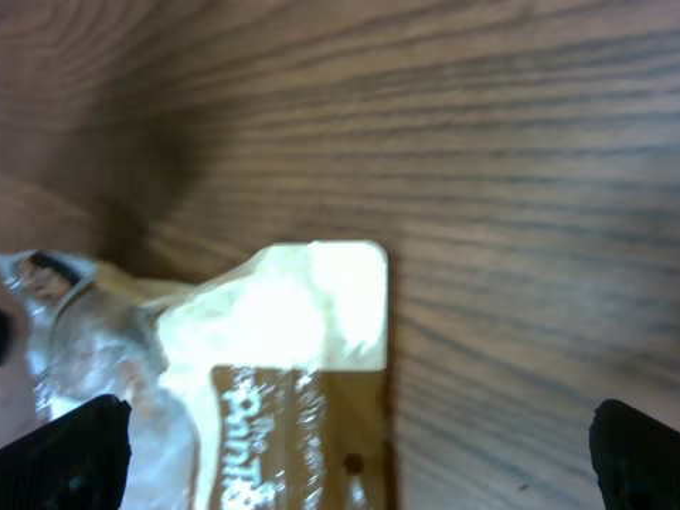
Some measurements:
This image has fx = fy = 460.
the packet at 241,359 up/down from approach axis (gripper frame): Down 3.7 centimeters.
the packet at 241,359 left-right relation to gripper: Left.
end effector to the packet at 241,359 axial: 6.8 centimeters.
